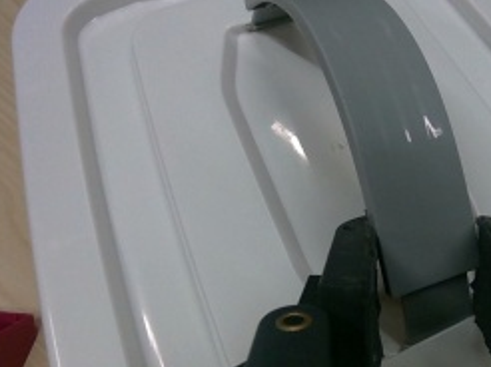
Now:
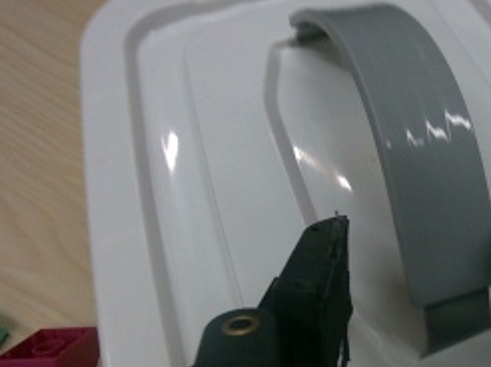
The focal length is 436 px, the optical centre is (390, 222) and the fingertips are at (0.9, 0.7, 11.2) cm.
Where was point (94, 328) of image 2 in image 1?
[33, 316]
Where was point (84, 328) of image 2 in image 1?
[21, 313]
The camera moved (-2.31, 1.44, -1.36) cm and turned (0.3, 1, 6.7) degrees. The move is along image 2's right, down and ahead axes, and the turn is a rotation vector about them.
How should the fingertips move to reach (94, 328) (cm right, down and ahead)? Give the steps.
Match in image 1: (33, 316)
Lens distortion: small
Without the rotation = (33, 316) rotated by (-0.3, -1, -6.7) degrees = (33, 362)
Shift in x = 33 - 94 = -61 px
Pixels from centre = 33 - 390 = -357 px
Depth = (focal length · move right - pixels from centre · move ahead) / shift = (436 · (-2.31) - (-357) · (-1.36)) / (-61) = (-1007.16 - 485.52) / (-61) = -1492.68 / (-61) = 24.5 cm
Right of the camera ≈ -16.8 cm
Down from the camera ≈ 6.0 cm
From the fingertips = (right, down, depth) - fingertips = (-16.8, 6.0, 24.5) - (0.9, 0.7, 11.2) = (-17.7, 5.3, 13.3) cm
Would closing now pinch that exact spot? no
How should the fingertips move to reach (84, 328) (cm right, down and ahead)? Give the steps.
Match in image 1: (21, 313)
Lens distortion: small
Without the rotation = (21, 313) rotated by (-0.3, -1, -6.7) degrees = (21, 360)
Shift in x = 21 - 84 = -63 px
Pixels from centre = 21 - 390 = -369 px
Depth = (focal length · move right - pixels from centre · move ahead) / shift = (436 · (-2.31) - (-369) · (-1.36)) / (-63) = (-1007.16 - 501.84) / (-63) = -1509 / (-63) = 24.0 cm
Right of the camera ≈ -17.0 cm
Down from the camera ≈ 5.9 cm
From the fingertips = (right, down, depth) - fingertips = (-17.0, 5.9, 24.0) - (0.9, 0.7, 11.2) = (-17.9, 5.2, 12.8) cm
Would closing now pinch that exact spot? no
